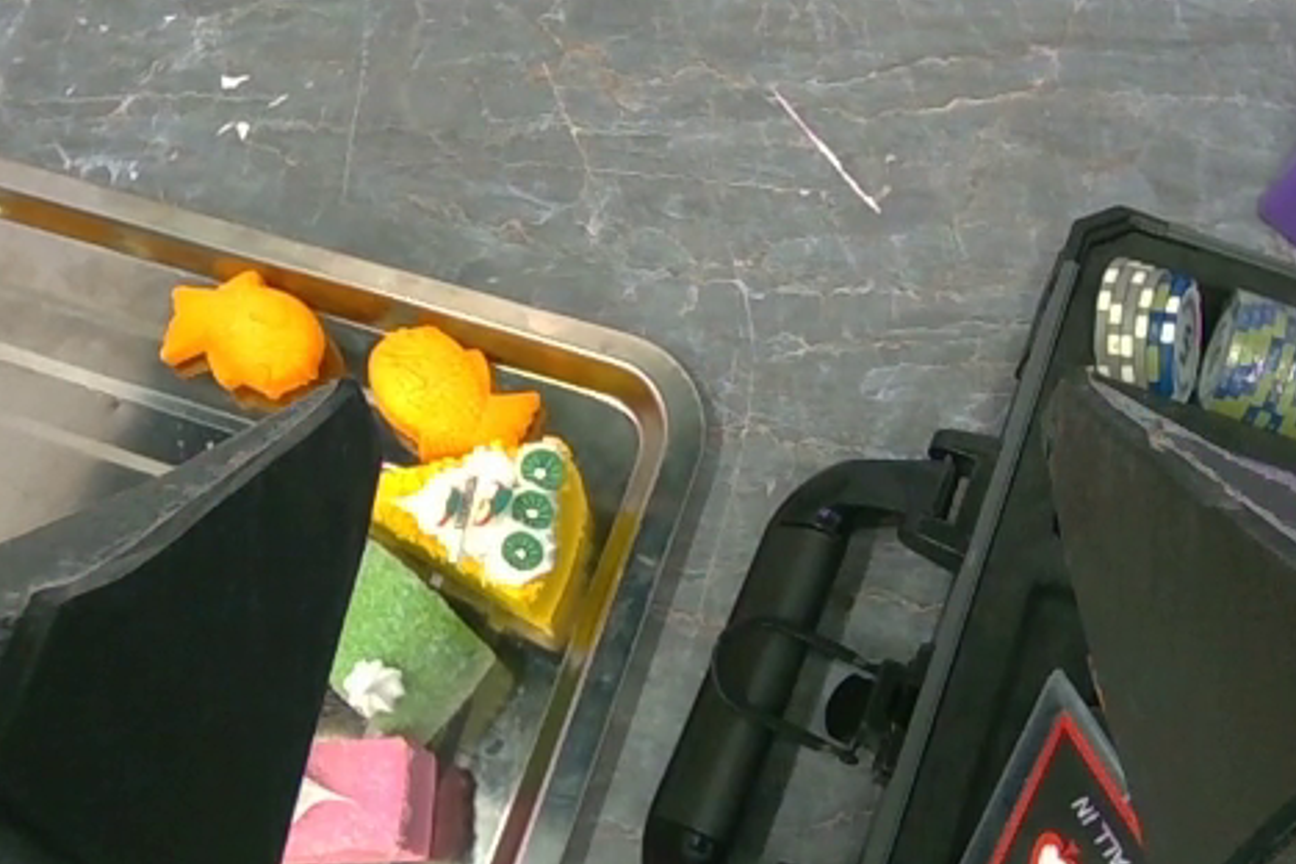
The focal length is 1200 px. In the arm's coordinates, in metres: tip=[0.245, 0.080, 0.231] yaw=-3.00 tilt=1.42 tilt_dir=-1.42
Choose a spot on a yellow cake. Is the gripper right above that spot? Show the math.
Yellow cake: at (488, 510)
Where the gripper would land: (734, 715)
Error right in the picture: about -0.068 m
Error up in the picture: about 0.051 m
Picture right, in the arm's axes = (cos(yaw), sin(yaw)) = (cos(-3.00), sin(-3.00)) = (-0.990, -0.141)
Picture up, in the arm's axes = (-sin(yaw), cos(yaw)) = (0.141, -0.990)
Move = error right * picture right + error up * picture up = -0.068 * (-0.990, -0.141) + 0.051 * (0.141, -0.990) = (0.075, -0.041) m
New position = tip + move = (0.245, 0.080) + (0.075, -0.041) = (0.320, 0.039) m
Length of the move = sqrt(0.075^2 + (-0.041)^2) = 0.085 m
Lined up (within 0.02 m)? 0.085 >= 0.02, so no
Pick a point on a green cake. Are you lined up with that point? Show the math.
Green cake: at (414, 657)
Where the gripper would land: (734, 715)
Error right in the picture: about -0.084 m
Error up in the picture: about 0.011 m
Picture right, in the arm's axes = (cos(yaw), sin(yaw)) = (cos(-3.00), sin(-3.00)) = (-0.990, -0.141)
Picture up, in the arm's axes = (-sin(yaw), cos(yaw)) = (0.141, -0.990)
Move = error right * picture right + error up * picture up = -0.084 * (-0.990, -0.141) + 0.011 * (0.141, -0.990) = (0.085, 0.001) m
New position = tip + move = (0.245, 0.080) + (0.085, 0.001) = (0.330, 0.081) m
Length of the move = sqrt(0.085^2 + 0.001^2) = 0.085 m
Lined up (within 0.02 m)? 0.085 >= 0.02, so no
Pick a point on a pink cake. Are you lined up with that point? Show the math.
Pink cake: at (380, 801)
Where the gripper would land: (734, 715)
Error right in the picture: about -0.090 m
Error up in the picture: about -0.024 m
Picture right, in the arm's axes = (cos(yaw), sin(yaw)) = (cos(-3.00), sin(-3.00)) = (-0.990, -0.141)
Picture up, in the arm's axes = (-sin(yaw), cos(yaw)) = (0.141, -0.990)
Move = error right * picture right + error up * picture up = -0.090 * (-0.990, -0.141) + (-0.024) * (0.141, -0.990) = (0.086, 0.036) m
New position = tip + move = (0.245, 0.080) + (0.086, 0.036) = (0.331, 0.116) m
Length of the move = sqrt(0.086^2 + 0.036^2) = 0.093 m
Lined up (within 0.02 m)? 0.093 >= 0.02, so no
